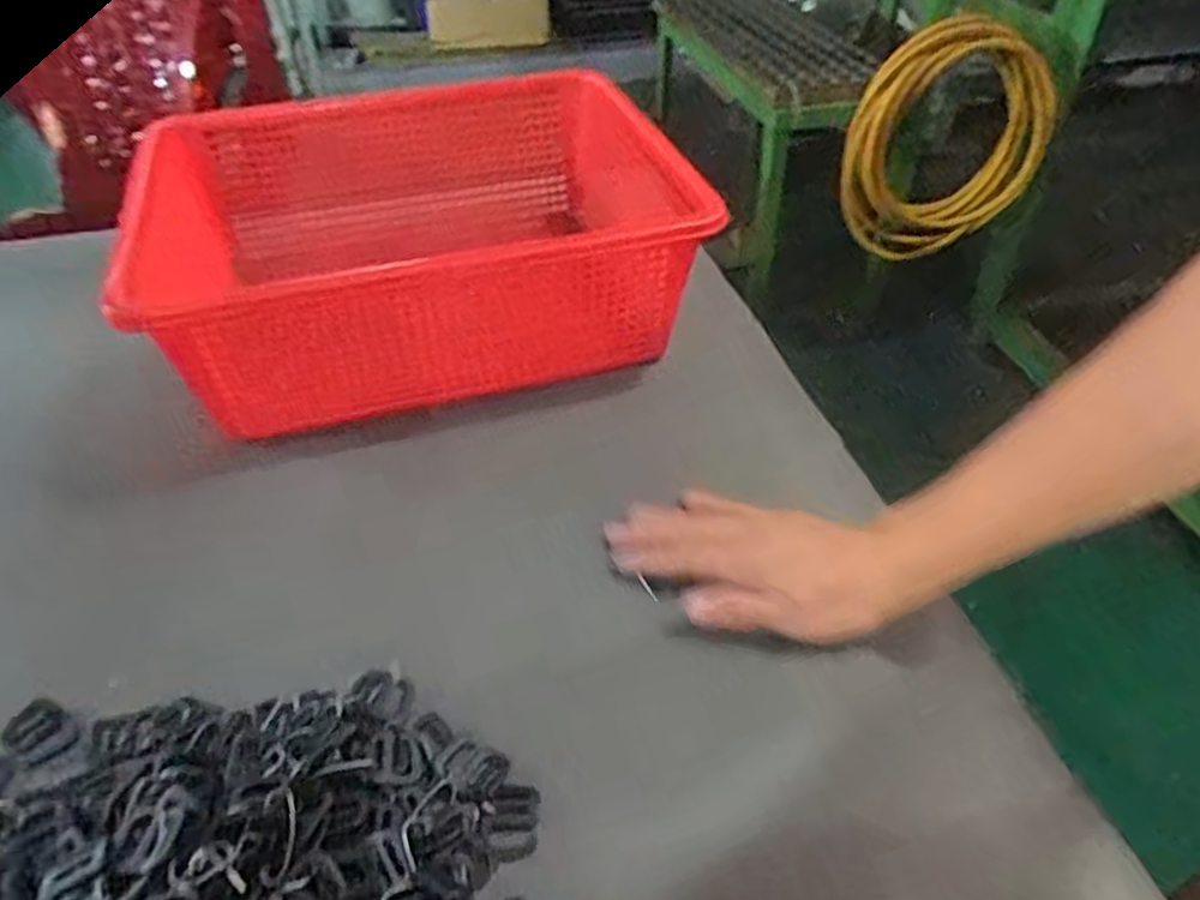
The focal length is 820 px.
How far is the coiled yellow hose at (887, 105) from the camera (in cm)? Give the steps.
Endpoints: (950, 15), (948, 246)
Actual span: about 39.5 cm
Span in the image = sqrt((950 - 948)^2 + (246 - 15)^2) = 231 px
Distance from the camera = focal length * actual span / span in the image = 820 * 39.5 / 231 = 140.2 cm
